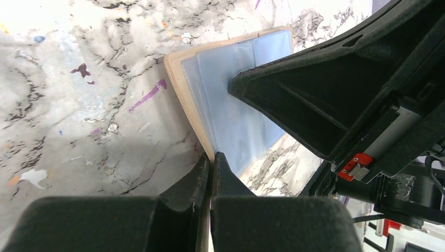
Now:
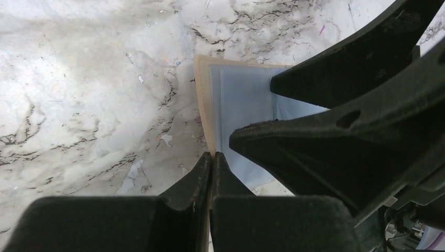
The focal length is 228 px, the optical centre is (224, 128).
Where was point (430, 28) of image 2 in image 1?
[343, 13]
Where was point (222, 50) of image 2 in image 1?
[126, 20]
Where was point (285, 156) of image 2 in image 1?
moved
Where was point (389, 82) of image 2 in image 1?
moved
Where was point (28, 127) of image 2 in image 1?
out of view
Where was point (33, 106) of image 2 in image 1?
out of view
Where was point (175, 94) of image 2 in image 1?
[40, 96]
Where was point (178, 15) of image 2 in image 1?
out of view
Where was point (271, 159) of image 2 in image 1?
moved
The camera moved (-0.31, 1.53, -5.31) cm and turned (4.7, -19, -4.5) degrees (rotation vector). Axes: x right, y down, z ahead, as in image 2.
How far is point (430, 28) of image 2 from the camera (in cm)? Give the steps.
Match in image 1: (343, 13)
Lens distortion: small
Corrected for the turn = (343, 13) rotated by (-4.7, 19, 4.5) degrees = (467, 22)
Shift in x = 467 − 430 = 37 px
Pixels from centre = 467 − 224 = 243 px
Depth = (focal length × move right − pixels from centre × move ahead) ÷ shift = (228 × (-0.31) − 243 × (-5.31)) ÷ 37 = (-70.68 − (-1290.33)) ÷ 37 = 1219.65 ÷ 37 = 33.0 cm
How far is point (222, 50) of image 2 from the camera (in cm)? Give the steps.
Match in image 1: (126, 20)
Lens distortion: small
Corrected for the turn = (126, 20) rotated by (-4.7, 19, 4.5) degrees = (216, 45)
Shift in x = 216 − 222 = -6 px, too small to triangulate
Depth by eye ≈ 17.4 cm
